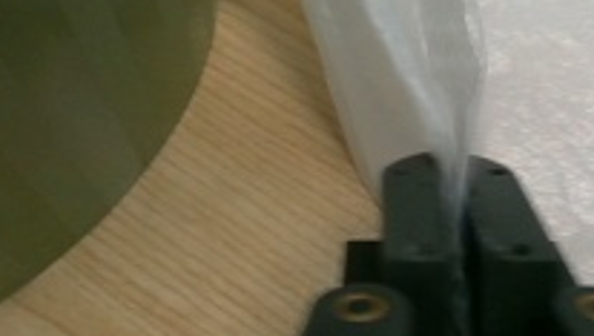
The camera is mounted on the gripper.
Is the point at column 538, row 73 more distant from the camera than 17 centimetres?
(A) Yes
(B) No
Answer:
B
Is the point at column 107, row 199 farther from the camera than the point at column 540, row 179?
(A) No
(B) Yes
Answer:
B
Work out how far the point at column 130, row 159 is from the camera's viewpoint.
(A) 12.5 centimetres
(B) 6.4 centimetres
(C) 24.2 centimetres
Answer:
A
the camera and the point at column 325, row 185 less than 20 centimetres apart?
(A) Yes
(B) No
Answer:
A
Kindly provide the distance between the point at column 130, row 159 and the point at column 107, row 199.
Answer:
0.9 centimetres
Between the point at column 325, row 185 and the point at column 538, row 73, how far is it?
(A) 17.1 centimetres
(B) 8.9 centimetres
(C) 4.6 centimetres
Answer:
C
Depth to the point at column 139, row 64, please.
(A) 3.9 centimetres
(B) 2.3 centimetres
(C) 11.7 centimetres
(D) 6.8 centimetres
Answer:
C
